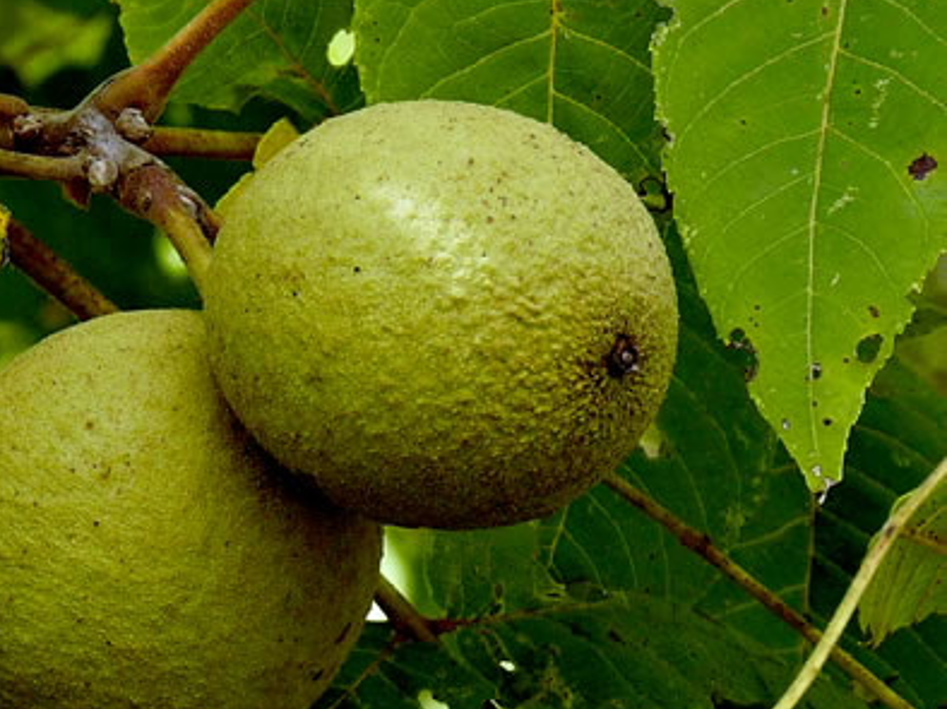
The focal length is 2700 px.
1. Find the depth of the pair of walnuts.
approximately 11.0 inches
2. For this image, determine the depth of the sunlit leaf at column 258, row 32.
approximately 14.6 inches
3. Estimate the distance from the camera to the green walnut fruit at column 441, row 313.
approximately 10.7 inches
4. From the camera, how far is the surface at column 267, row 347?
approximately 11.0 inches
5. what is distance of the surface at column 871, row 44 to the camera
approximately 11.5 inches
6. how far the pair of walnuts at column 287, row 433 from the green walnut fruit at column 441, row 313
approximately 0.9 inches
